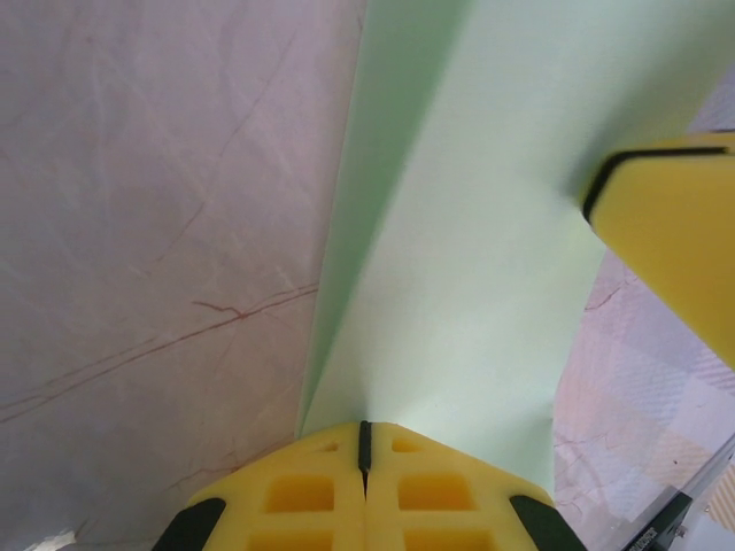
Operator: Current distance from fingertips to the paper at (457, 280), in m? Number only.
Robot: 0.039
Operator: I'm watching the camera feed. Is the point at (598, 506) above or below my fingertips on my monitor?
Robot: below
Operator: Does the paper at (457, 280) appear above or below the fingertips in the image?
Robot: above
